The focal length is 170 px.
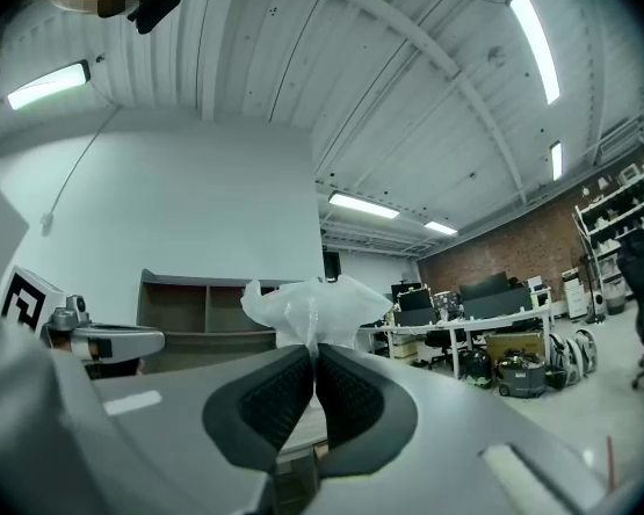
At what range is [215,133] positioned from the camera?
3.643 ft

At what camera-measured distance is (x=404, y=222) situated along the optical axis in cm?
357.5

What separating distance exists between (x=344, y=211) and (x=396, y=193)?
3.088 ft

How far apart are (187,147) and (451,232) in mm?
4497

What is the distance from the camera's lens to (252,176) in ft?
3.71

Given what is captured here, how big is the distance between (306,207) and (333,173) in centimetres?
125.0

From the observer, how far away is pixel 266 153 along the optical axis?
125.5cm

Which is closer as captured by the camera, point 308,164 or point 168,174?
point 168,174

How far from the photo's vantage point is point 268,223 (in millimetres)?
1076

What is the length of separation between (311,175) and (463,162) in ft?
7.71

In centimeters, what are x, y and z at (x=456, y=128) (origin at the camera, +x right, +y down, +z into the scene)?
(158.2, -152.6, 149.7)

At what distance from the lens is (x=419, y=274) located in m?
4.97

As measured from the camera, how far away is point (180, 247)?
2.637 feet

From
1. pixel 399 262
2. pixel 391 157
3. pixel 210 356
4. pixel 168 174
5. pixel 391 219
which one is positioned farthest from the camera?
pixel 399 262

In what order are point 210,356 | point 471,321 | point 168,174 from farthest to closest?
point 471,321 > point 168,174 > point 210,356

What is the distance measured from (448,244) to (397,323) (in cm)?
312.5

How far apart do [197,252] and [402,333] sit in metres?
2.94

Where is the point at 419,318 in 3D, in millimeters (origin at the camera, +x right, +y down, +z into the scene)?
(1424, 881, 2295)

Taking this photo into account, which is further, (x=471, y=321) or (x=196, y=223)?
(x=471, y=321)

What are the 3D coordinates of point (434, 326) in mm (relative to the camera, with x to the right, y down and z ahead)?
(1507, 914, 2025)

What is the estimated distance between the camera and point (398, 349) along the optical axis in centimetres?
258.5

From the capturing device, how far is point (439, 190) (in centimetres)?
262.7
